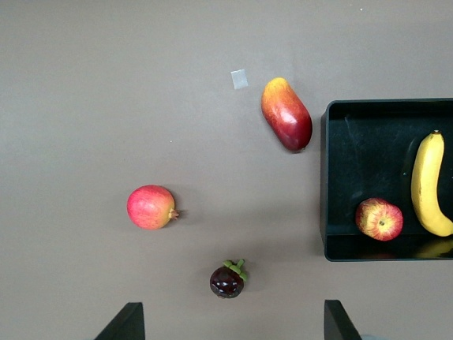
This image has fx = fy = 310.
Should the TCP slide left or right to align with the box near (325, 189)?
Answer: To center on the box, the arm must translate right.
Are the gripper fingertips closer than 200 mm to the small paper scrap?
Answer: no
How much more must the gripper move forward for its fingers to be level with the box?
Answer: The forward offset of the box from the gripper's fingertips along the gripper's axis is 309 mm.
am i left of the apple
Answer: yes
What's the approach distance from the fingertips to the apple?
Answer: The along-axis distance from the fingertips to the apple works out to 329 mm.
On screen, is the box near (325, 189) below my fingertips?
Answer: No.
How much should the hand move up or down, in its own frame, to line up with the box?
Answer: The gripper-frame vertical offset from the gripper line to the box comes out to 40 mm up.
